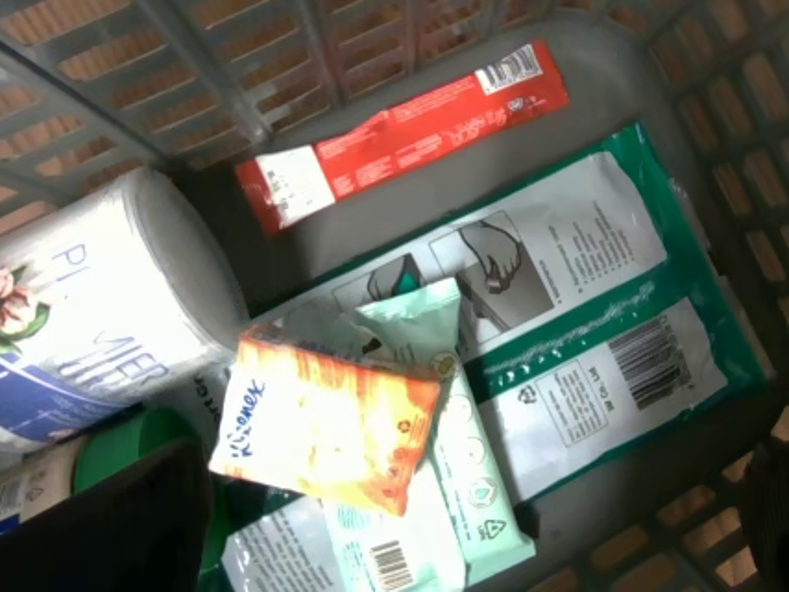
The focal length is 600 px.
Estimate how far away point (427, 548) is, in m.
0.251
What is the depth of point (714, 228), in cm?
29.3
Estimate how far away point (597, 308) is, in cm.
27.8
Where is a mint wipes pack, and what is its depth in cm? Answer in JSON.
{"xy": [468, 481], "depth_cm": 25.2}
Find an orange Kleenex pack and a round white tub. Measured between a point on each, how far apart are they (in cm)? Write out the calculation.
Orange Kleenex pack: at (331, 422), depth ≈ 21.3 cm
Round white tub: at (52, 322), depth ≈ 19.0 cm
Difference in the image plane ≈ 9.2 cm
Depth difference = 21.3 - 19.0 = 2.3 cm
Total distance = sqrt(difference in the image plane^2 + depth difference^2) = sqrt(9.2^2 + 2.3^2) = 9.5 cm
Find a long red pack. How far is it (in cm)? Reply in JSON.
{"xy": [403, 134], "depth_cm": 27.5}
